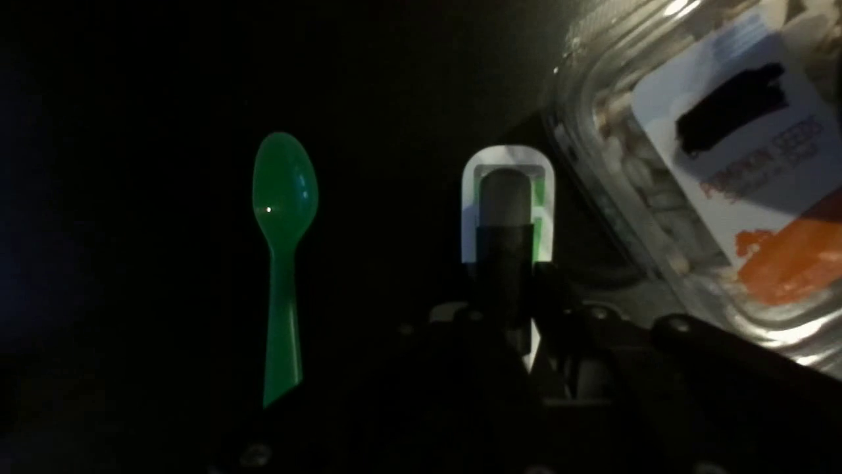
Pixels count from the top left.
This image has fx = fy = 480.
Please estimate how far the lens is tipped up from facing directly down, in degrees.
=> 8 degrees.
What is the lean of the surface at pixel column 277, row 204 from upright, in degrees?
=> 87 degrees.
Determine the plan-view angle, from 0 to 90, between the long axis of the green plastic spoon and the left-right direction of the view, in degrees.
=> 90 degrees.
